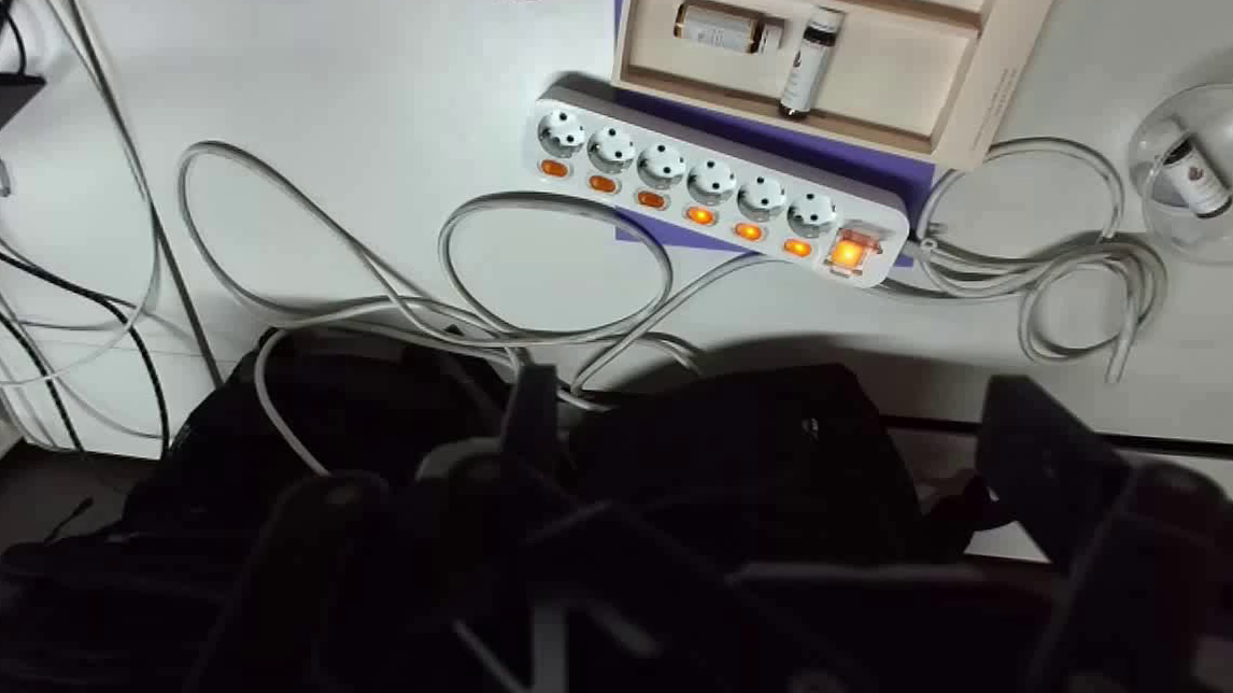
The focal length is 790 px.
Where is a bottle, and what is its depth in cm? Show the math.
Pixel: (823, 24)
Opposite edges: (791, 117), (829, 11)
Size in the image = √((829 - 791)² + (117 - 11)²) = 113 px
True size ≈ 8.0 cm
Distance = focal length · true size / size in the image = 790 · 8.0 / 113 = 55.9 cm
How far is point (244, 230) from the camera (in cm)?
79.6
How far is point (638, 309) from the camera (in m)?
0.754
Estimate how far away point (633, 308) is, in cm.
75.6
